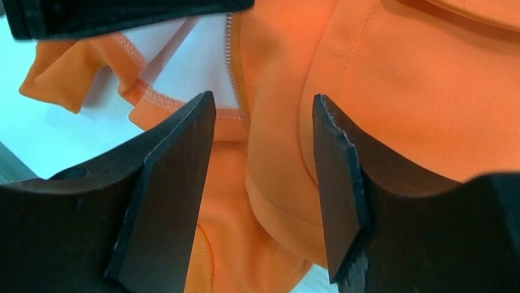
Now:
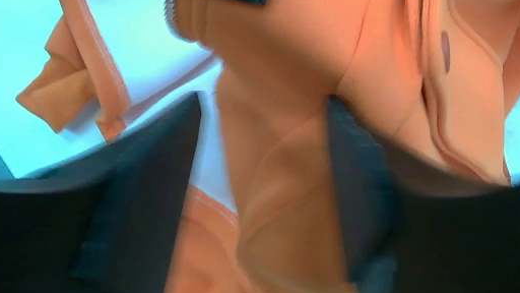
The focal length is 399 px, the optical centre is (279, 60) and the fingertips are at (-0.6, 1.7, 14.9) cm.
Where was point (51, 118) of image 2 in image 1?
[64, 101]
